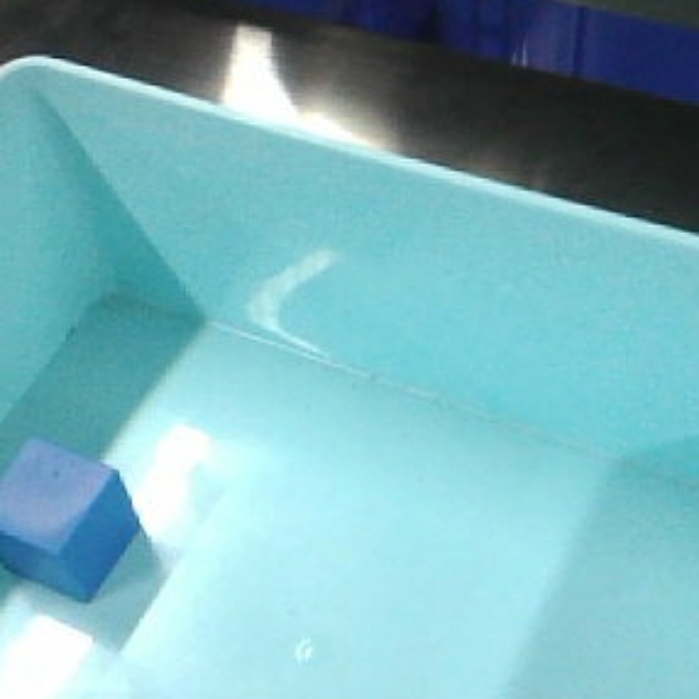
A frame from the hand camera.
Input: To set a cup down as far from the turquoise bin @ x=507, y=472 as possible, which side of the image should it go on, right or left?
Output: Left.
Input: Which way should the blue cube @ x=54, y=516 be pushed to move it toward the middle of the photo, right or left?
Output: Right.
